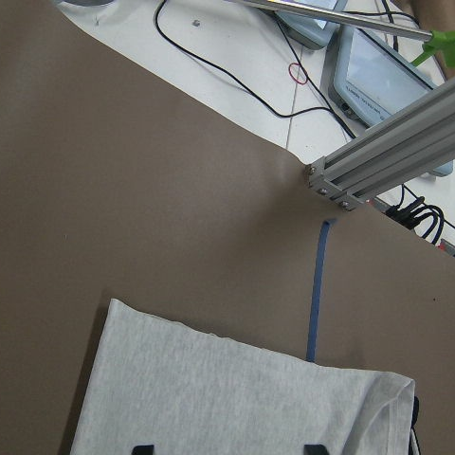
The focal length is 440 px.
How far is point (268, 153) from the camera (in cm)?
47.5
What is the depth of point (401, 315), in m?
0.497
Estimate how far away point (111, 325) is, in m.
0.323
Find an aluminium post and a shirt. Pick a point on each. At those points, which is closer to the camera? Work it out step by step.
Aluminium post: at (407, 142), depth ≈ 40.3 cm
Shirt: at (227, 398), depth ≈ 35.4 cm
Depths: 35.4 < 40.3
Closer to the camera: shirt
